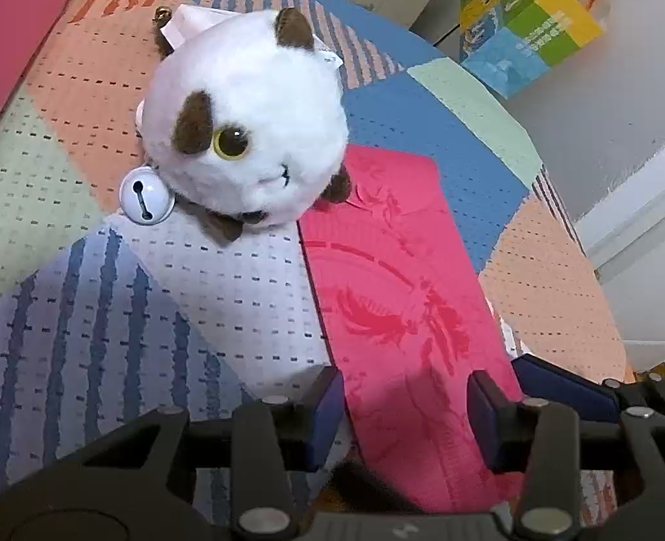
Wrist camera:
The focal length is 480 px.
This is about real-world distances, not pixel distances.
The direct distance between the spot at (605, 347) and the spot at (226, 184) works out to twenty-four centimetres.
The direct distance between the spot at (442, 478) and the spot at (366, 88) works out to twenty-two centimetres.
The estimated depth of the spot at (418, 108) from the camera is thirty centimetres.
